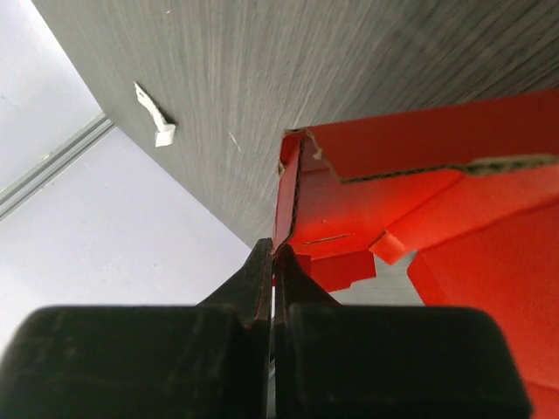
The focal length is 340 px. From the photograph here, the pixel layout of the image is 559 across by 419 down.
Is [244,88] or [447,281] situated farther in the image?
[244,88]

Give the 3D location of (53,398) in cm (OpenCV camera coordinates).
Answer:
(-2.0, 1.6, 2.9)

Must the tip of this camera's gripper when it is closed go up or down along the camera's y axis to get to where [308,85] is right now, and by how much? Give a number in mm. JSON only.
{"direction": "up", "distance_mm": 79}

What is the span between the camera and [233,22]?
0.556 ft

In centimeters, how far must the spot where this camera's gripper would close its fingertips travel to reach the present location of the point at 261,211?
26.3

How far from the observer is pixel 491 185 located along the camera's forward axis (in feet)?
0.41

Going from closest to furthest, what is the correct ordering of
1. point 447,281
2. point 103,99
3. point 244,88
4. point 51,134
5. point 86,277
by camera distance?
point 447,281
point 244,88
point 103,99
point 51,134
point 86,277

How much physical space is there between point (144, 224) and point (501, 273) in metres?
0.69

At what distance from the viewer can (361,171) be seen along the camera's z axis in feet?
0.24

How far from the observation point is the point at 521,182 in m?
0.12

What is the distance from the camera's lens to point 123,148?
2.423ft

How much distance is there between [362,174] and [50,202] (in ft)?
2.60

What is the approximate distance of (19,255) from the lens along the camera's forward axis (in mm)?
671

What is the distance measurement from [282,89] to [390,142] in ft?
0.40

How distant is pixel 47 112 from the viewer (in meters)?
0.59

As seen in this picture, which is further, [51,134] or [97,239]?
[97,239]

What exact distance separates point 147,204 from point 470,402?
2.509 feet

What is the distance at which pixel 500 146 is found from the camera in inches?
2.93

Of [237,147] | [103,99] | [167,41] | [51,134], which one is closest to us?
[167,41]

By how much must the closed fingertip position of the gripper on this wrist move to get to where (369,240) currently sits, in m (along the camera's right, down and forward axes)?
(0.057, 0.001, 0.060)

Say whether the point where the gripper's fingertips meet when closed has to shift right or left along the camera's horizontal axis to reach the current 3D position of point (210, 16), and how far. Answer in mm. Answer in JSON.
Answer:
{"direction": "left", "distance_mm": 34}

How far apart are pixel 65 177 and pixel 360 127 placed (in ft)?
2.57

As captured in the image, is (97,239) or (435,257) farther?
(97,239)

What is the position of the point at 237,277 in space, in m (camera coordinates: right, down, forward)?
(-0.013, 0.020, 0.102)

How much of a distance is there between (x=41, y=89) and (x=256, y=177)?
450 millimetres

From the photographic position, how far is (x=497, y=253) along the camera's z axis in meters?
0.14

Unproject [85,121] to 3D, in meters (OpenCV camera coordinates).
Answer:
(-0.398, -0.178, 0.690)
